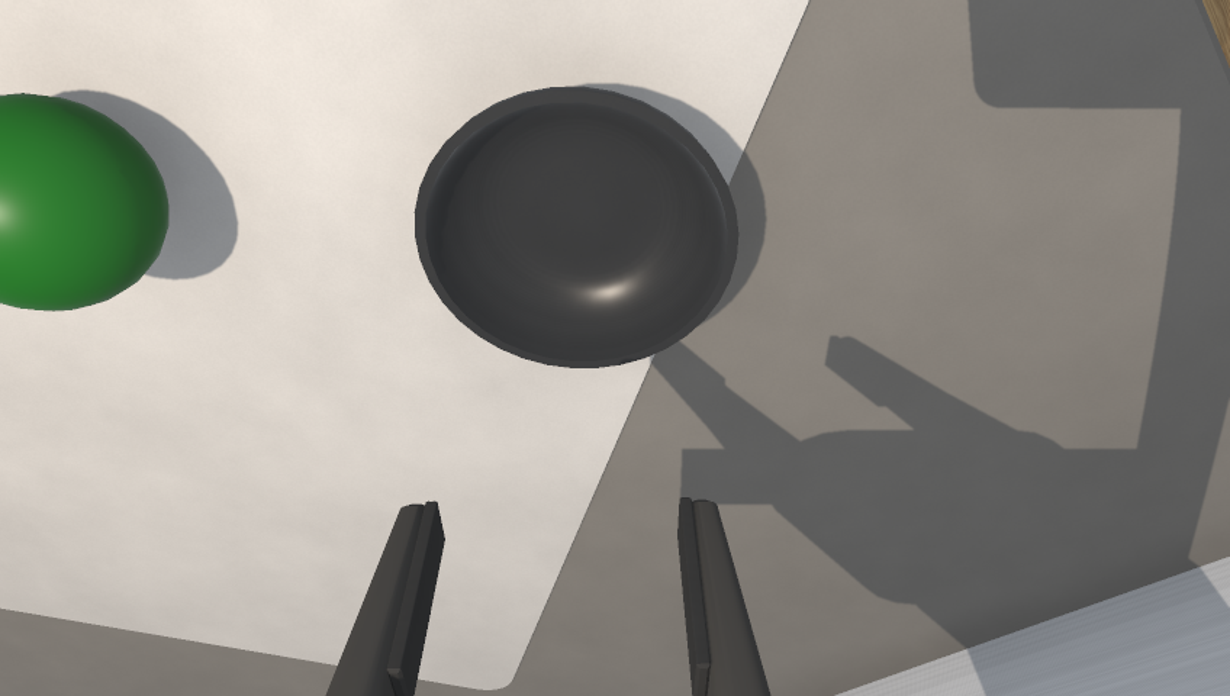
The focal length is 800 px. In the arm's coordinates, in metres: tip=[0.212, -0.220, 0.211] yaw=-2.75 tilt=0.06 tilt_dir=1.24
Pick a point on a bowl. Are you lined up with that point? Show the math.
Bowl: at (576, 228)
Going straight down, the gripper lands at: (591, 205)
Gap right in the picture: about -0.004 m
Gap up in the picture: about -0.008 m
Picture right, in the arm's axes = (cos(yaw), sin(yaw)) = (cos(-2.75), sin(-2.75)) = (-0.924, -0.382)
Picture up, in the arm's axes = (-sin(yaw), cos(yaw)) = (0.382, -0.924)
Move = gap right * picture right + gap up * picture up = -0.004 * (-0.924, -0.382) + (-0.008) * (0.382, -0.924) = (0.001, 0.009) m
Target = tip + move = (0.212, -0.220) + (0.001, 0.009) = (0.213, -0.211) m
Length of the move = sqrt(0.001^2 + 0.009^2) = 0.009 m
Lined up (within 0.02 m)? 0.009 < 0.02, so yes
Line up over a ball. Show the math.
Ball: at (73, 205)
Going straight down, the gripper lands at: (591, 205)
Gap right in the picture: about -0.122 m
Gap up in the picture: about 0.023 m
Picture right, in the arm's axes = (cos(yaw), sin(yaw)) = (cos(-2.75), sin(-2.75)) = (-0.924, -0.382)
Picture up, in the arm's axes = (-sin(yaw), cos(yaw)) = (0.382, -0.924)
Move = gap right * picture right + gap up * picture up = -0.122 * (-0.924, -0.382) + 0.023 * (0.382, -0.924) = (0.122, 0.025) m
Target = tip + move = (0.212, -0.220) + (0.122, 0.025) = (0.334, -0.195) m
Length of the move = sqrt(0.122^2 + 0.025^2) = 0.125 m
Lined up already (within 0.02 m)? 0.125 >= 0.02, so no
